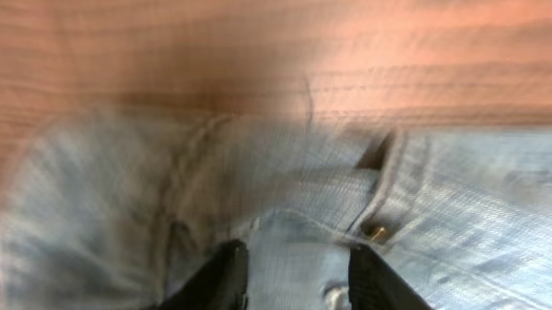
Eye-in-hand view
How far apart sideways are the gripper tips and the denim, and in what direction? Use millimeters. Answer in JSON. Count left as positive.
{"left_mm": -90}
How far should I advance the hand so its fingertips are level with the denim? Use millimeters. Answer in JSON.
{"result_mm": 52}
